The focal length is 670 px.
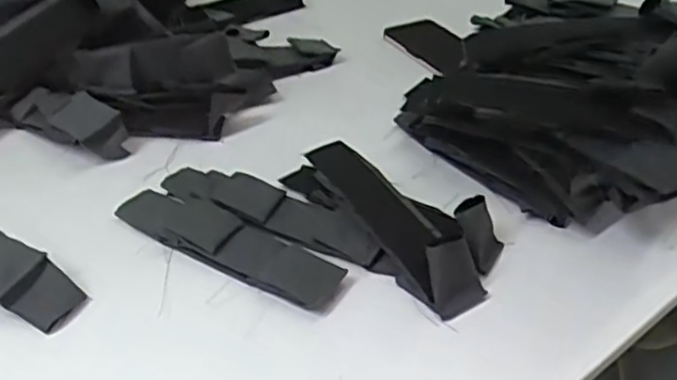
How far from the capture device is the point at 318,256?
1.712 ft

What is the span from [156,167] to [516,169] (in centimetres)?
33.7

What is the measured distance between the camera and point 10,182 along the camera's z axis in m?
0.60

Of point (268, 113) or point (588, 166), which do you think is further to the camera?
point (268, 113)

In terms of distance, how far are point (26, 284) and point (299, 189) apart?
0.24 metres

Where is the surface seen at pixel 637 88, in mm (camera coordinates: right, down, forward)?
(232, -78, 515)

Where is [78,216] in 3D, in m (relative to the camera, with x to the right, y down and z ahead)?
(-0.222, 0.023, 0.569)

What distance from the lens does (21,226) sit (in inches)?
21.77

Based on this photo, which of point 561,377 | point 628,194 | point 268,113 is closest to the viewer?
point 561,377

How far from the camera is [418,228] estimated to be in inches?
21.18

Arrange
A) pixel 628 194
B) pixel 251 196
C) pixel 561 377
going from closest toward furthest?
pixel 561 377, pixel 628 194, pixel 251 196

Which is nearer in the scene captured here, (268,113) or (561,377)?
(561,377)

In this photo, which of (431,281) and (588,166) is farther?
(588,166)

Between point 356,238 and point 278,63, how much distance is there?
1.093 feet

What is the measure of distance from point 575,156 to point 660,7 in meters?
0.13

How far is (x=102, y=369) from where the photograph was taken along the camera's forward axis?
44.9 centimetres

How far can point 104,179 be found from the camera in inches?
24.59

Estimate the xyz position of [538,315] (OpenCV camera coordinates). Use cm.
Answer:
(15.1, 9.5, 50.2)

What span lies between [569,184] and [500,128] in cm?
7.6

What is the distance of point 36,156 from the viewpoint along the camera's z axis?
25.58 inches

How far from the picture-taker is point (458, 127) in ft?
2.01

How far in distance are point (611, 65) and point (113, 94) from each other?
0.48m

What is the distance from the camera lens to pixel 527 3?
0.68m
